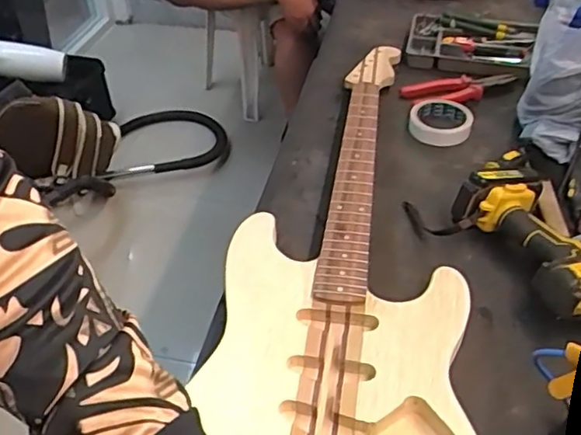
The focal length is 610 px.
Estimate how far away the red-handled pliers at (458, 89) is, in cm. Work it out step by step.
Opposite edges: (402, 87), (504, 84)
True size parallel to the image plane ≈ 17.0 cm
Apparent size = √((504 − 402)² + (87 − 84)²) = 102 px
Depth = focal length × true size / apparent size = 610 × 17.0 / 102 = 101.7 cm
